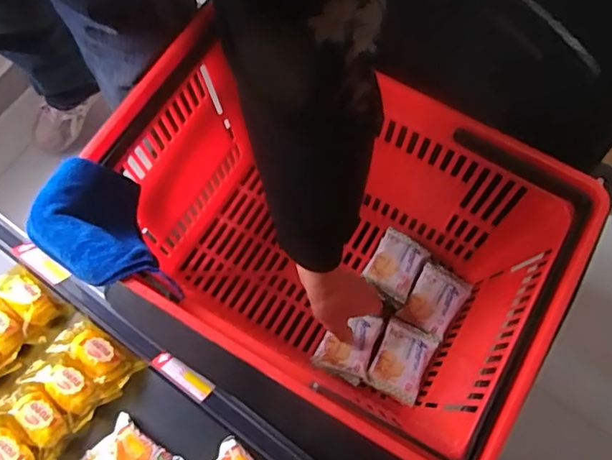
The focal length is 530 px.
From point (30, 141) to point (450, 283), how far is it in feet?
3.35

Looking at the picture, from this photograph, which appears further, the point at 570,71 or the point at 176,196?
the point at 176,196

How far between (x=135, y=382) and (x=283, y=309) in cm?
23.0

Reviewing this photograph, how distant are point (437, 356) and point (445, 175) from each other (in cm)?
23.0

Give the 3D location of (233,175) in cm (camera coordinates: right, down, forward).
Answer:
(-10.5, -8.0, 76.8)

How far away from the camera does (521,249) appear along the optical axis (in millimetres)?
620

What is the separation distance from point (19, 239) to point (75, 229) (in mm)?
382

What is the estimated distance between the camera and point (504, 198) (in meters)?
0.58

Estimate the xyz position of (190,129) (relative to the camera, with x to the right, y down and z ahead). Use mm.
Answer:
(-144, -125, 660)

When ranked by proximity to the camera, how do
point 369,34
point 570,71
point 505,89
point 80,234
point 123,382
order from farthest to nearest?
point 123,382 > point 505,89 > point 570,71 > point 80,234 > point 369,34

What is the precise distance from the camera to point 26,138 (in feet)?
4.01

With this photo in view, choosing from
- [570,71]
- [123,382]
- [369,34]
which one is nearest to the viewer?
[369,34]

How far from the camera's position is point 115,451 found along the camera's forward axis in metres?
0.67

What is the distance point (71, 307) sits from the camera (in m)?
0.77

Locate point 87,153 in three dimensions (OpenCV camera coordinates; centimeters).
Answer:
(-22.5, -7.8, 54.4)

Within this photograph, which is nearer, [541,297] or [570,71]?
[541,297]

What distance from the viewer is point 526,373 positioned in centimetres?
45.5

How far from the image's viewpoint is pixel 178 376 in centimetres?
74.2

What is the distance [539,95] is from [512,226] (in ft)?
0.51

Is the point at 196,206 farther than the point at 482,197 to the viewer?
Yes

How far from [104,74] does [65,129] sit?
65.9 cm

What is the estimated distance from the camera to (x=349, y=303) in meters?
0.57

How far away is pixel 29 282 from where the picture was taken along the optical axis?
75.0cm
